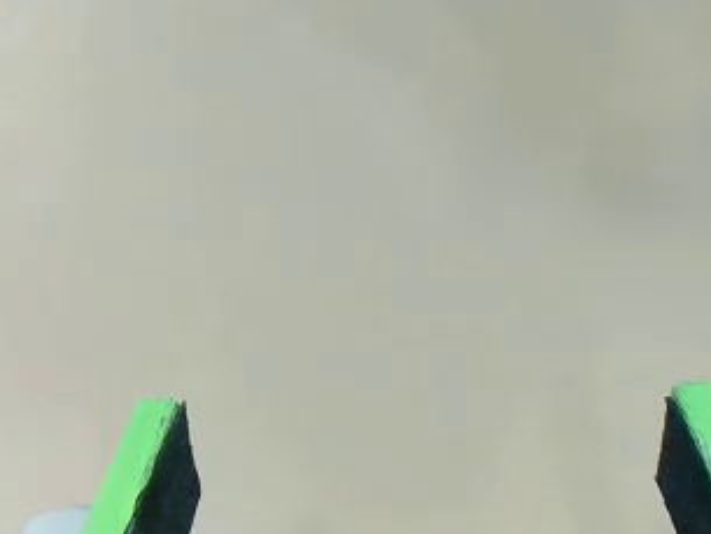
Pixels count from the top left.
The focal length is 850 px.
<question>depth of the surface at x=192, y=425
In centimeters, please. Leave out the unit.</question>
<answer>33.2</answer>
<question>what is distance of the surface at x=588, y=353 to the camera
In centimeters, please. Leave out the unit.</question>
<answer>33.7</answer>
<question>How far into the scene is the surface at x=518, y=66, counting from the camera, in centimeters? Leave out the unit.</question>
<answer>40.8</answer>
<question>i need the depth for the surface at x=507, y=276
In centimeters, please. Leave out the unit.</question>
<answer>35.7</answer>
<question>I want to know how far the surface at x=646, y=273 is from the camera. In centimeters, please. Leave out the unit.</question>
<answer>35.2</answer>
